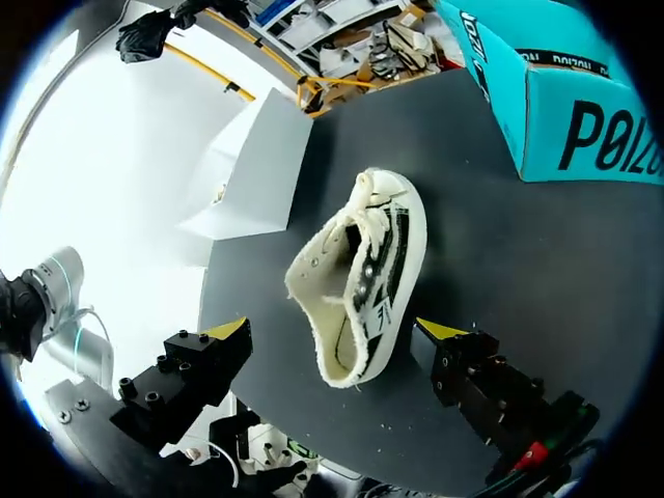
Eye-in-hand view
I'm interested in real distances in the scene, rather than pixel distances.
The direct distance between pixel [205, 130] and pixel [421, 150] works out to 1644 millimeters.
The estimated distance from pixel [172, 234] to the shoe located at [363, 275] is 1484 millimeters.
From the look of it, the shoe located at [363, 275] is 178 millimeters from the camera.
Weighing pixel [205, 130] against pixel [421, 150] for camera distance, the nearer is pixel [421, 150].
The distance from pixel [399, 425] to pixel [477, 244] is 230 millimeters.
